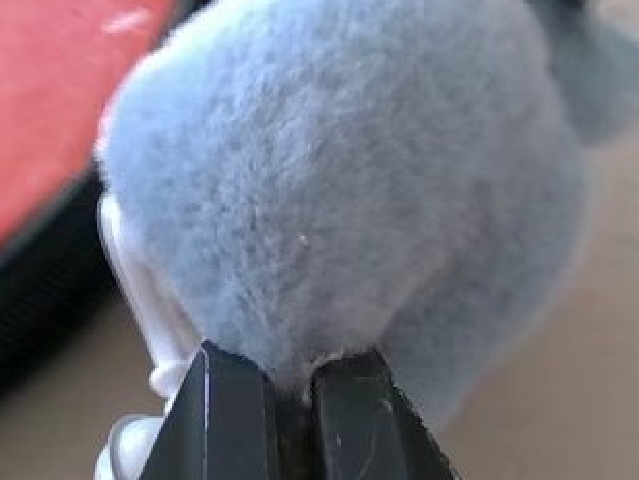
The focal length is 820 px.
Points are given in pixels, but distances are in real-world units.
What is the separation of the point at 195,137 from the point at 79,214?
0.059m

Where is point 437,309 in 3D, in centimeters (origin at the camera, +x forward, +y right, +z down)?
(11.3, 1.6, 0.9)

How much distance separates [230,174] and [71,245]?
0.212 ft

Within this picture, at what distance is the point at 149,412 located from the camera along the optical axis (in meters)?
0.152

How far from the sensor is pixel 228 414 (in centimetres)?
9.2

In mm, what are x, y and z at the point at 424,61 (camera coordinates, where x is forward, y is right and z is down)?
(99, 12, -21)

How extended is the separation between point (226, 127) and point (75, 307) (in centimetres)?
7.7

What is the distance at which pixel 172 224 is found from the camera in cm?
10.3

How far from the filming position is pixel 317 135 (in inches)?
3.88

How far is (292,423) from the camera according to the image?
102 millimetres

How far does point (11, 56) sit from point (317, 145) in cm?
11.1

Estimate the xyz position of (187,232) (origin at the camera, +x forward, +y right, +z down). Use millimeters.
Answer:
(103, -17, -1)

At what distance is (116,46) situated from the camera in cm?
17.7

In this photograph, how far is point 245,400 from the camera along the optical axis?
0.095 metres

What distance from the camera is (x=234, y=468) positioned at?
0.084 meters

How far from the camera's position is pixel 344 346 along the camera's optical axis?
103 mm

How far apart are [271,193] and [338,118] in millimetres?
12
